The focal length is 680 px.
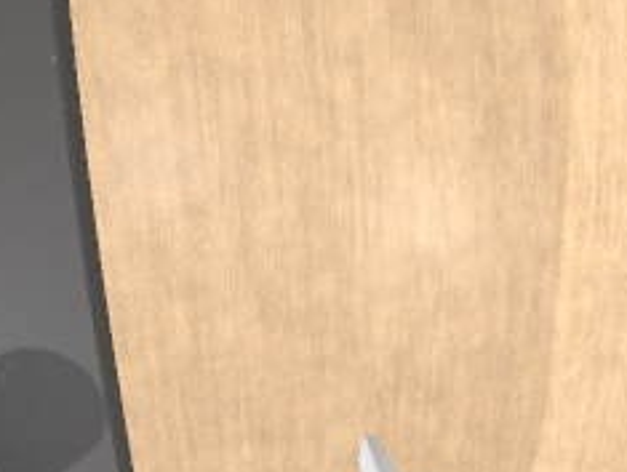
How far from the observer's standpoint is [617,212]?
1165mm

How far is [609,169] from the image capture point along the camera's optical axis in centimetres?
114.0

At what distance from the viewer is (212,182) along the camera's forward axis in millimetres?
1071

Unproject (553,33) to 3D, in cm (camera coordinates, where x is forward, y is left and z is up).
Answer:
(106.2, -41.2, 33.6)

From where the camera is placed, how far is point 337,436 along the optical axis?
1.231 m

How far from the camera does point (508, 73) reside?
1073mm

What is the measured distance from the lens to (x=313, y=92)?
104.8 centimetres

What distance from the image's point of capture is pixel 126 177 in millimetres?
1052

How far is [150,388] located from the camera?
116.3 centimetres

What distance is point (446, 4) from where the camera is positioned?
1.031 meters
